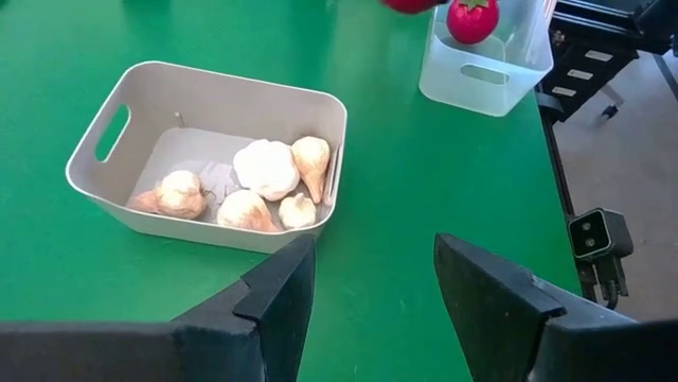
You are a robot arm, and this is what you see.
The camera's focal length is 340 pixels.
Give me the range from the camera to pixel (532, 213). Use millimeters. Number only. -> 384
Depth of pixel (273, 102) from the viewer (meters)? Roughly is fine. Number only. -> 0.33
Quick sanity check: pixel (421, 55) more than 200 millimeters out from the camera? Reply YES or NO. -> YES
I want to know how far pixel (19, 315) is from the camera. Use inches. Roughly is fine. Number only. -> 10
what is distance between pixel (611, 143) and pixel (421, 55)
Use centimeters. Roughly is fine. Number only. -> 170
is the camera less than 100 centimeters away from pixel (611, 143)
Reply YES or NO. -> NO
